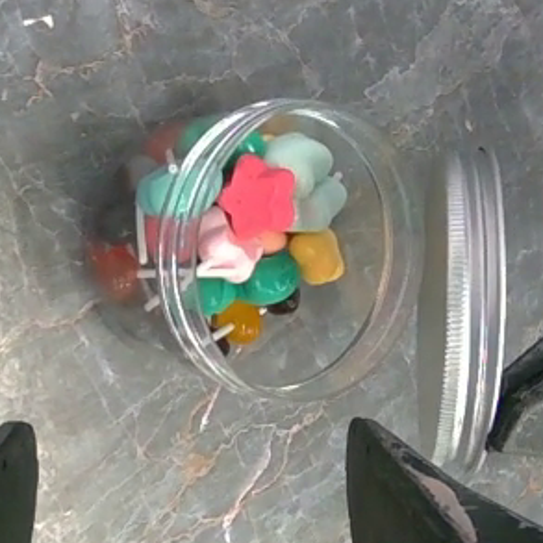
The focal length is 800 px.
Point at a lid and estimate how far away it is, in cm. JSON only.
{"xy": [460, 323], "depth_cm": 16.6}
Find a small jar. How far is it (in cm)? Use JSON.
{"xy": [291, 347], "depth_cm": 29.8}
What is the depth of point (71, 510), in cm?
25.8
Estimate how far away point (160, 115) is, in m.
0.25
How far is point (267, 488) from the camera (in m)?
0.30
